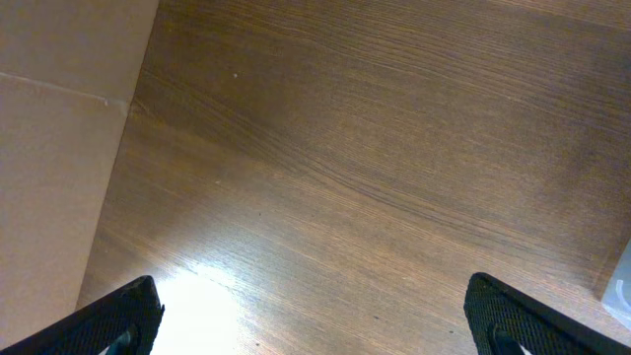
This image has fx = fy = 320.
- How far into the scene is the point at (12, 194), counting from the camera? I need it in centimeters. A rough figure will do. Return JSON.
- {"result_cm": 42}
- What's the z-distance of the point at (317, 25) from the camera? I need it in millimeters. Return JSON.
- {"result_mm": 431}
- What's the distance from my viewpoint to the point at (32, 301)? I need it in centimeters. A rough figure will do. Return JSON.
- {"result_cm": 50}
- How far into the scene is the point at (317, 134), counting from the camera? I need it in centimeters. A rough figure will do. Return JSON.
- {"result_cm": 43}
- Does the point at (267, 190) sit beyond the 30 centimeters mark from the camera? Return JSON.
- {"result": true}
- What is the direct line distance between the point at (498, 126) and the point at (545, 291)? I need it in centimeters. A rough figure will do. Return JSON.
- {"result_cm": 20}
